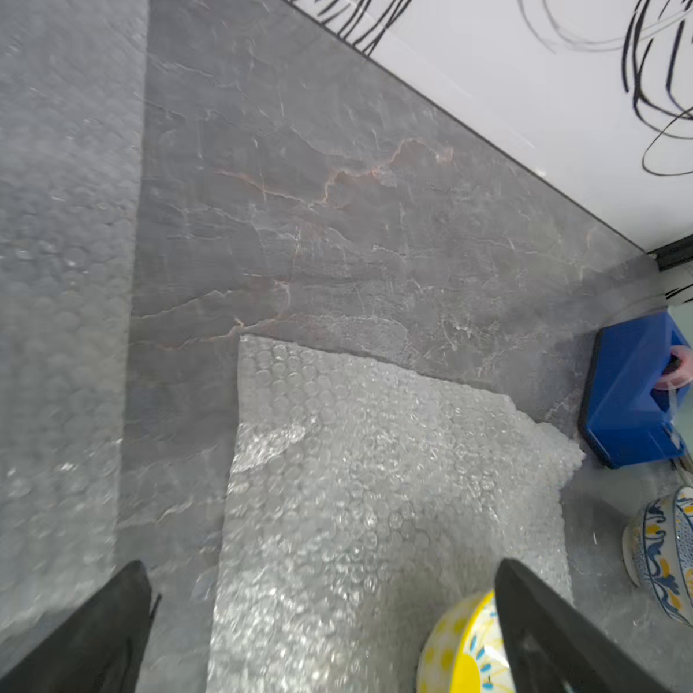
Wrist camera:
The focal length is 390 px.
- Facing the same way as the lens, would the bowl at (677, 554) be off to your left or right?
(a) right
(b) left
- a
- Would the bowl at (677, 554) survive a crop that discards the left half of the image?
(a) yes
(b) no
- a
